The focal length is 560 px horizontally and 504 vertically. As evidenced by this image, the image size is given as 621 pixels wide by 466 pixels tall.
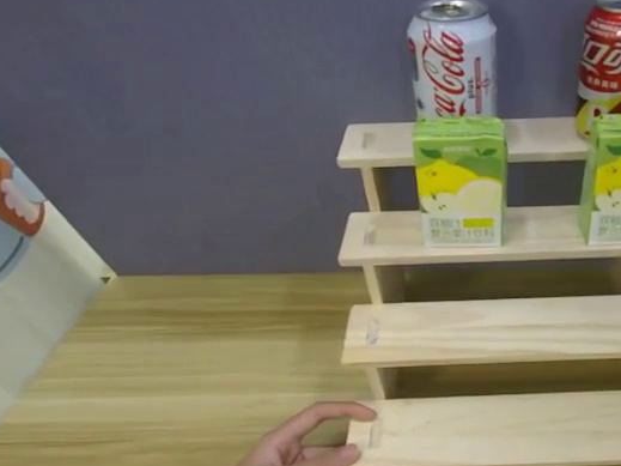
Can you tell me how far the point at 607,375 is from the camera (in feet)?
1.616

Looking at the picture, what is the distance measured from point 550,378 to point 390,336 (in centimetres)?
18.7

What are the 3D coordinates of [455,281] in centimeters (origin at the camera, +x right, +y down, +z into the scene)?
(16.8, 6.3, 65.4)

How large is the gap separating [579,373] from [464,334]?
0.572ft

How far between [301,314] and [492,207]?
12.41 inches

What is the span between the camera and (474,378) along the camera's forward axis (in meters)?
0.529

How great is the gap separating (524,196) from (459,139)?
0.702 ft

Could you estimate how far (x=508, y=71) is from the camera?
17.60 inches

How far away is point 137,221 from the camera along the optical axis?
702 mm

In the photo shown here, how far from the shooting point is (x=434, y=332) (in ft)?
1.450

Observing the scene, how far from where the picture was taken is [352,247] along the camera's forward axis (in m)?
0.468

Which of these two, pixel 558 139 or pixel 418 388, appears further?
pixel 418 388

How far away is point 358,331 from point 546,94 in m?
0.276

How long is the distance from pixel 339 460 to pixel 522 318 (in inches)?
7.37

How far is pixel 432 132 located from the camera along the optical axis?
1.275 feet

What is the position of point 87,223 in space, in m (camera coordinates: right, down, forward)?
(-0.235, -0.009, 0.721)

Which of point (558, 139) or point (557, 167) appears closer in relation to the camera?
point (558, 139)

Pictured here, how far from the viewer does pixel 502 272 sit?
65.5 cm

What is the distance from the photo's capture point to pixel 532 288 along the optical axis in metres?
0.628

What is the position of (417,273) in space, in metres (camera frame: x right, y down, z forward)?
(0.121, 0.052, 0.652)
